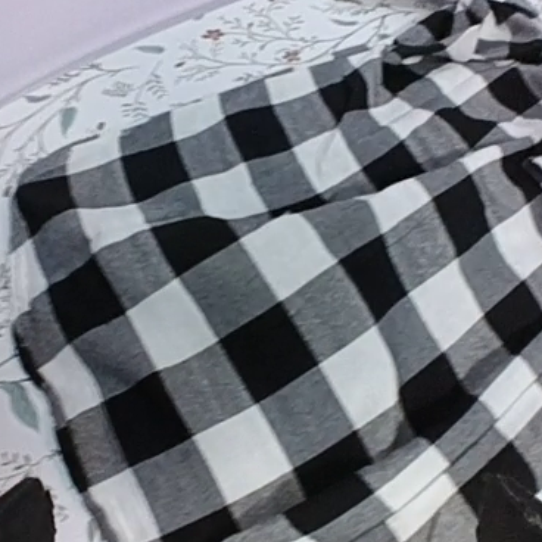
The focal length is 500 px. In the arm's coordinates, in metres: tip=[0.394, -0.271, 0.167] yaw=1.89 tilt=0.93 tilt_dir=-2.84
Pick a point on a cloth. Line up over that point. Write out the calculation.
Cloth: at (349, 315)
Where the gripper would land: (260, 507)
Gap right in the image ≈ 0.047 m
Gap up in the image ≈ 0.098 m
Image right, in the arm's axes = (cos(yaw), sin(yaw)) = (cos(1.89), sin(1.89)) = (-0.314, 0.949)
Image up, in the arm's axes = (-sin(yaw), cos(yaw)) = (-0.949, -0.314)
Move = gap right * image right + gap up * image up = 0.047 * (-0.314, 0.949) + 0.098 * (-0.949, -0.314) = (-0.108, 0.014) m
New position = tip + move = (0.394, -0.271) + (-0.108, 0.014) = (0.286, -0.257) m
Distance to move = sqrt((-0.108)^2 + 0.014^2) = 0.109 m
Lined up already (within 0.02 m)? 0.109 >= 0.02, so no
